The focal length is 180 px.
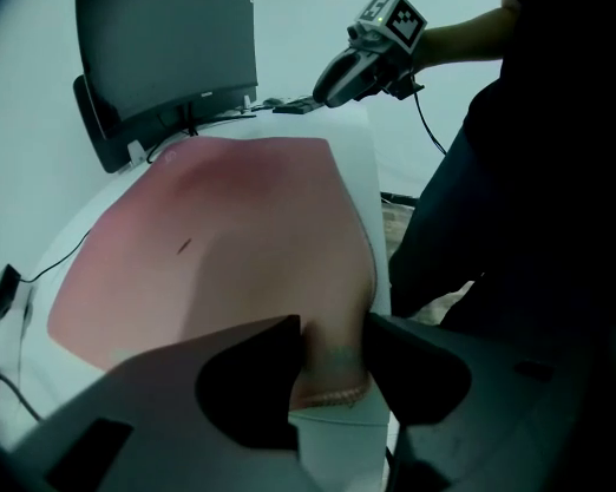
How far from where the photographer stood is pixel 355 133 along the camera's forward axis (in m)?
0.397

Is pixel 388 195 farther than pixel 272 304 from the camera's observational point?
Yes

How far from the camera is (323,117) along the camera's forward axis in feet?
1.708

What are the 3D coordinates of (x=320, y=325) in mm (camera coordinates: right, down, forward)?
(7, 52, 112)

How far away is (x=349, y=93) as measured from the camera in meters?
0.192

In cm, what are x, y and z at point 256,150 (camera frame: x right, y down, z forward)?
(-8.1, -14.4, 24.8)

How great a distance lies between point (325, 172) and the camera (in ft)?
0.651

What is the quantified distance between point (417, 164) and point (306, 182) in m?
1.428

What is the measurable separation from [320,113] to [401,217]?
3.622 feet

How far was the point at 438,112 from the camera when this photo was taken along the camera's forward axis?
0.833 m

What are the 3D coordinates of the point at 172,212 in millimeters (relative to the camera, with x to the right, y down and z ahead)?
(-170, -38, 196)

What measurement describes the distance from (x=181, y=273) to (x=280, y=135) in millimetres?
385

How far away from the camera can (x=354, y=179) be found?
24.4cm

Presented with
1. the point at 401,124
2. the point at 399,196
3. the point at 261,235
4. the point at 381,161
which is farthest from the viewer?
the point at 399,196

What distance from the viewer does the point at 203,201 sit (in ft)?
0.557

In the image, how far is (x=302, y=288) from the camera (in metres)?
0.124

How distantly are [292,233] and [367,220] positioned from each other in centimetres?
8.4

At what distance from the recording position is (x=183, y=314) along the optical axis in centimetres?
12.1

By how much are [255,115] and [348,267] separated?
70.5cm

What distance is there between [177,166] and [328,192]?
304mm

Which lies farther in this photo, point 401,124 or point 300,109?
point 401,124

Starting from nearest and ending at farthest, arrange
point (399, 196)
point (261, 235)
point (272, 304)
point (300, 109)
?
point (272, 304) < point (261, 235) < point (300, 109) < point (399, 196)

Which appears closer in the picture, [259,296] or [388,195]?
[259,296]
